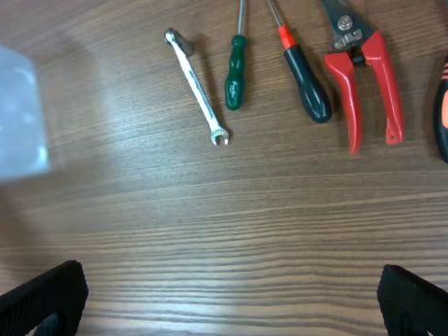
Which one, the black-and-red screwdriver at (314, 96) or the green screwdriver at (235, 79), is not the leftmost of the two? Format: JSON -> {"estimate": "the black-and-red screwdriver"}
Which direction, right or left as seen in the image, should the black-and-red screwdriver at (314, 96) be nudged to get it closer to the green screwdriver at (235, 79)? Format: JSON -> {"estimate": "left"}
